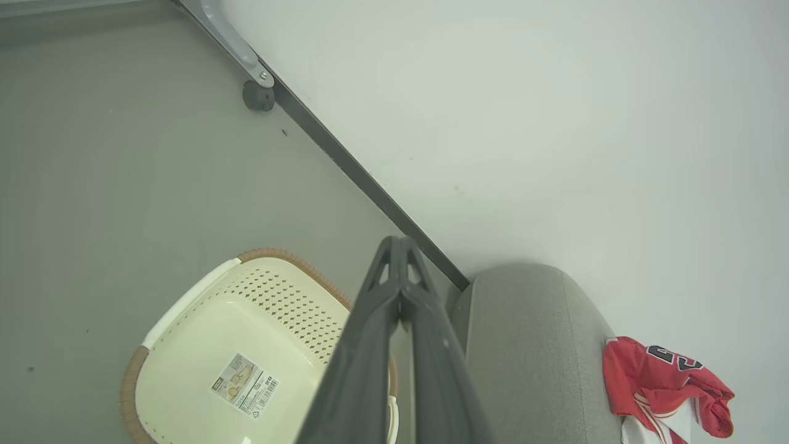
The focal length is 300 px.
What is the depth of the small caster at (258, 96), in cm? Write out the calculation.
Actual size: about 6.7 cm
Endpoints: (242, 92), (274, 101)
Size in pixels = sqrt((274 - 242)^2 + (101 - 92)^2) = 33 px
Distance from the camera = focal length * actual size / size in pixels = 300 * 6.7 / 33 = 60.9 cm
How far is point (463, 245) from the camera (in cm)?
83.3
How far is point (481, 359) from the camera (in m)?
0.638
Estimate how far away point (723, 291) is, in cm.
69.7
